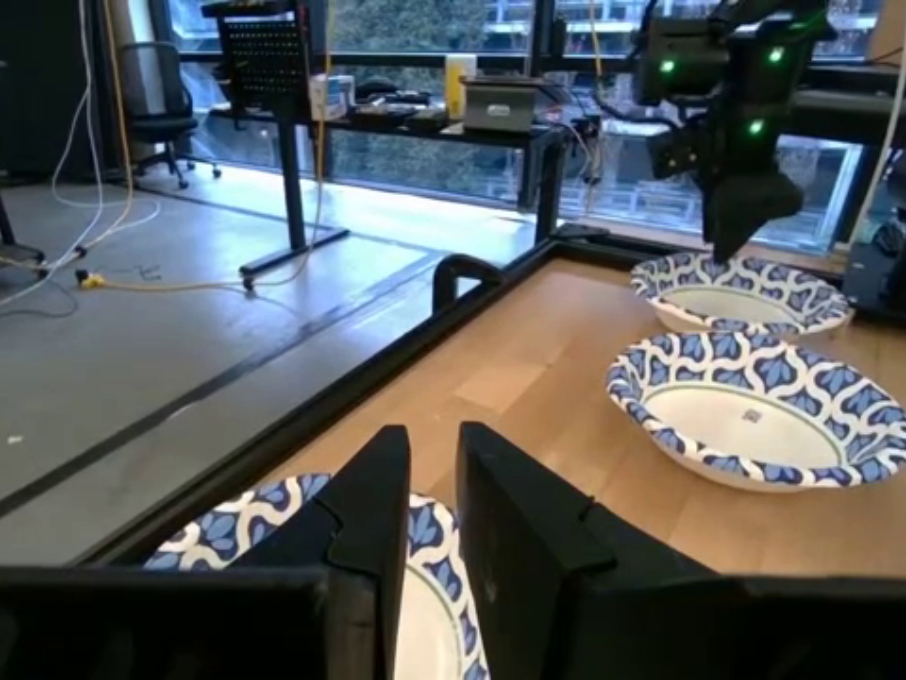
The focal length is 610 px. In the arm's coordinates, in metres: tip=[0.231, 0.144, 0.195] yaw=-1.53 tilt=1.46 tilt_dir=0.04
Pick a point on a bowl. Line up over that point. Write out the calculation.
Bowl: at (765, 414)
Spot straight below the gripper: below the image
Gap right in the image ~ 0.274 m
Gap up in the image ~ 0.293 m
Image right, in the arm's axes = (cos(yaw), sin(yaw)) = (cos(-1.53), sin(-1.53)) = (0.041, -0.999)
Image up, in the arm's axes = (-sin(yaw), cos(yaw)) = (0.999, 0.041)
Move = gap right * image right + gap up * image up = 0.274 * (0.041, -0.999) + 0.293 * (0.999, 0.041) = (0.304, -0.262) m
Goal = tip + move = (0.231, 0.144) + (0.304, -0.262) = (0.535, -0.118) m
Length of the move = sqrt(0.304**2 + (-0.262)**2) = 0.401 m
Lined up to begin with (within 0.02 m)? 0.401 >= 0.02, so no
